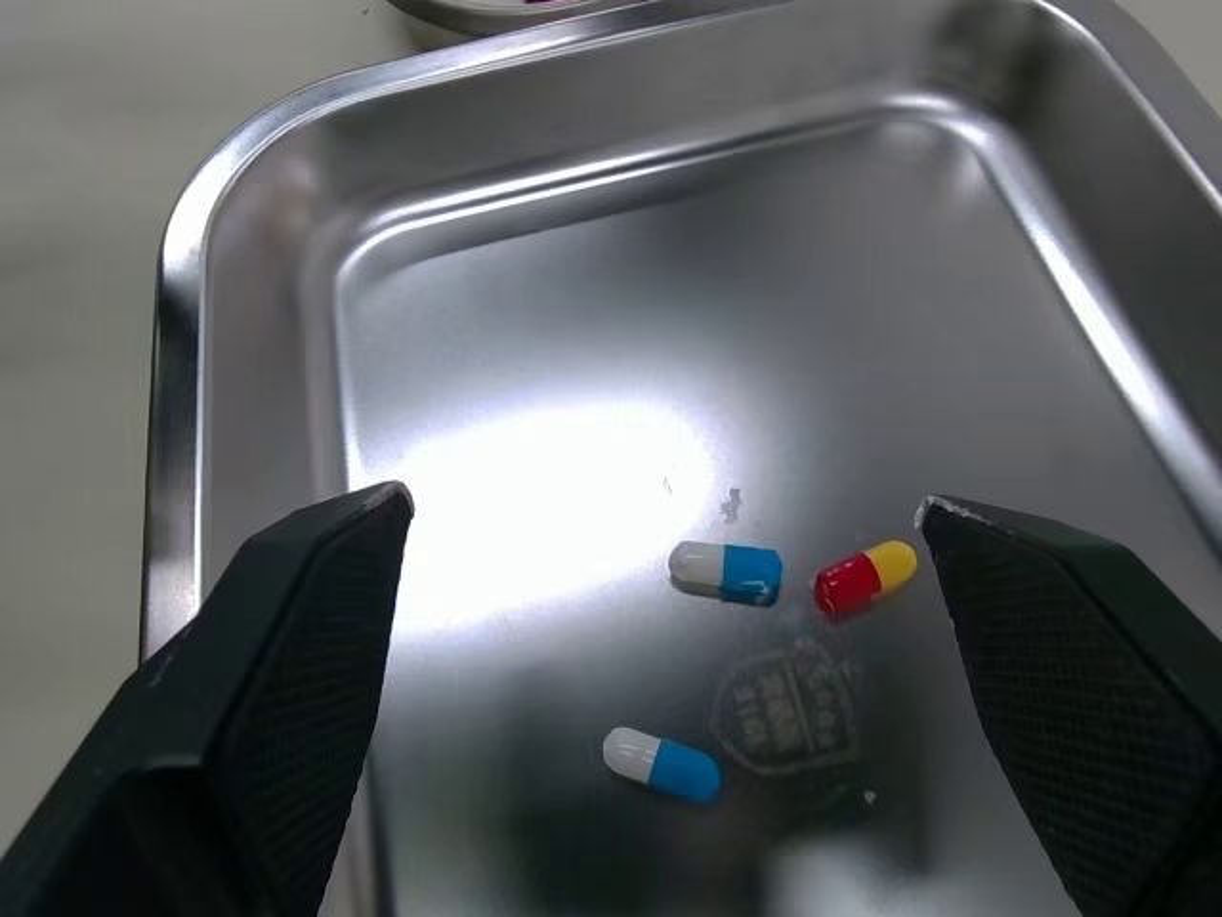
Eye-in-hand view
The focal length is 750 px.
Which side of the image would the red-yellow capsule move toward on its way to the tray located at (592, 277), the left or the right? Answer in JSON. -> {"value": "left"}
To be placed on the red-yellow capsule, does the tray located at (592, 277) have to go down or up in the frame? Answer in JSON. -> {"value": "down"}
